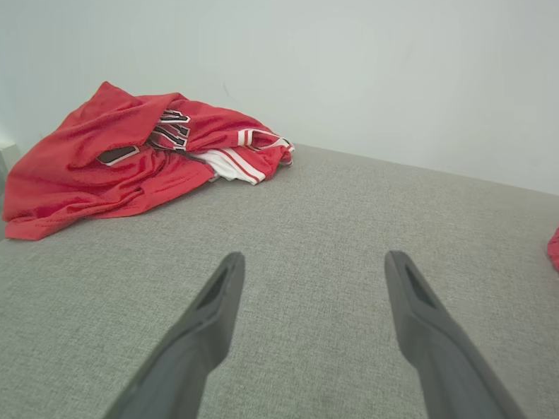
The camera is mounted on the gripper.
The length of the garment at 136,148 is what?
24.5cm.
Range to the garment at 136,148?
33.4cm.
